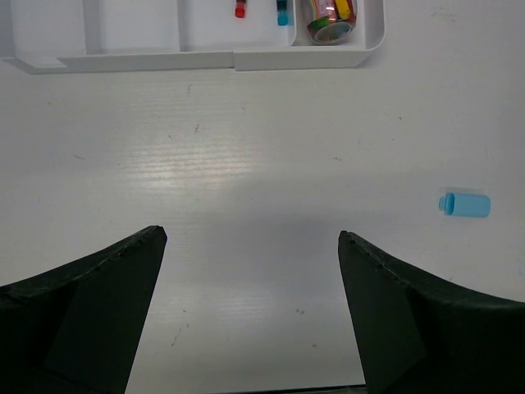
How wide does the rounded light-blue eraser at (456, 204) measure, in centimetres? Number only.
2.3

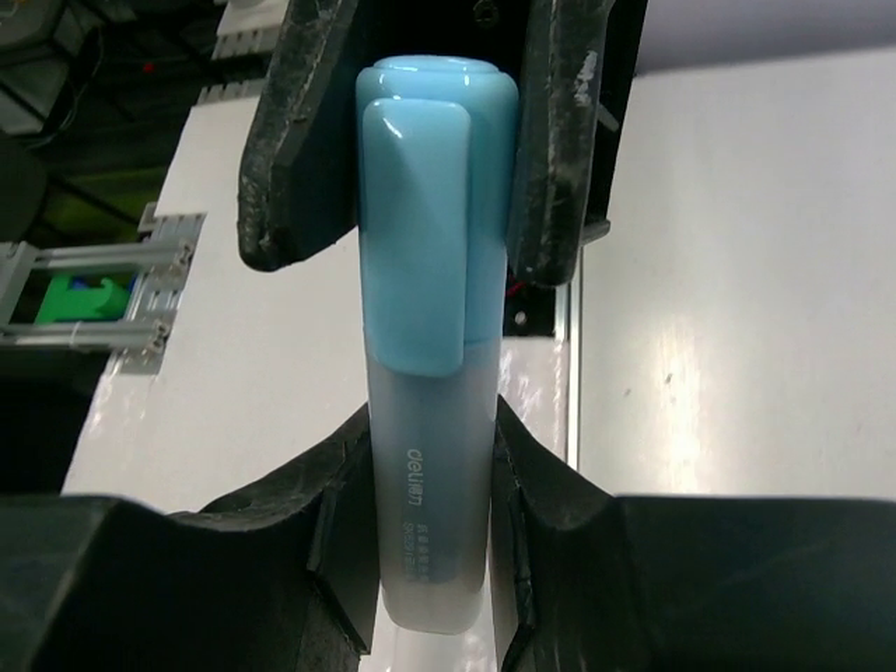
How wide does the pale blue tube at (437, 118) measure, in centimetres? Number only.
2.2

